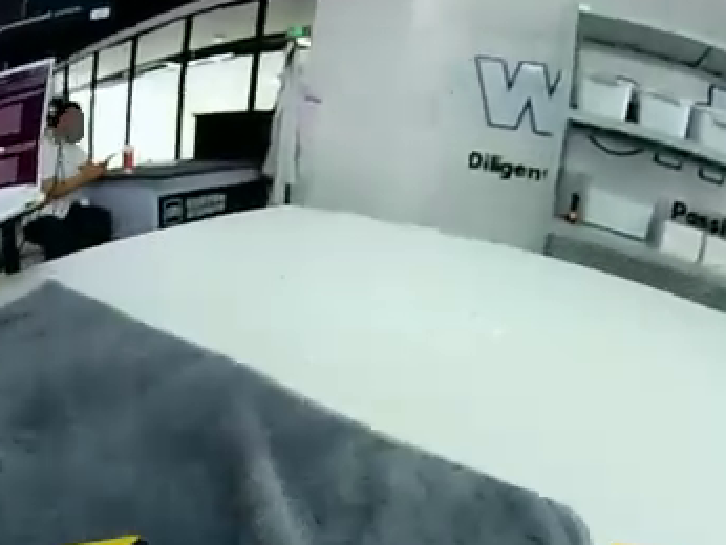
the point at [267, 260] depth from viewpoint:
736 millimeters
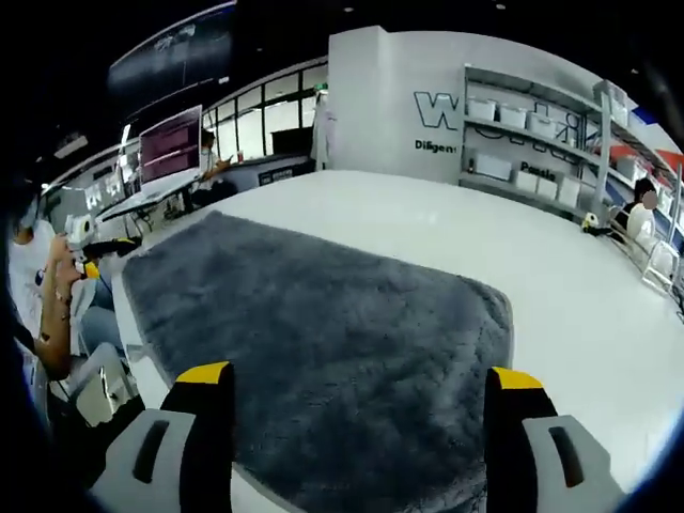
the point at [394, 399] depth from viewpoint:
156 millimeters
